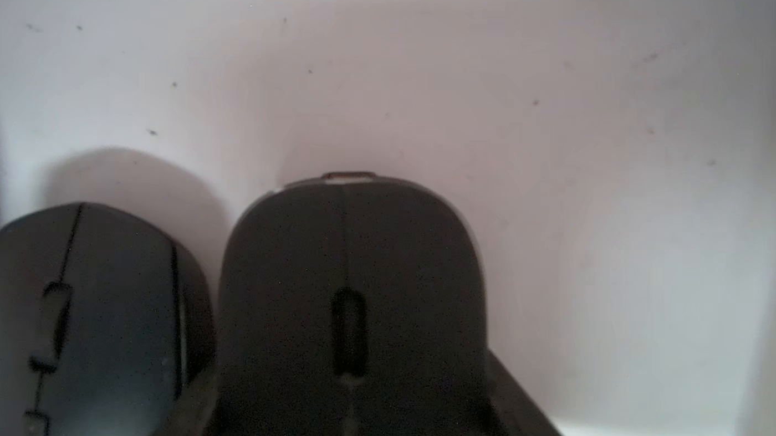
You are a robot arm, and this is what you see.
How far left/right must the TCP travel to sit in line with the mouse at x=354, y=406, in mm? Return JSON. Positive means right. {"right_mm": 1}
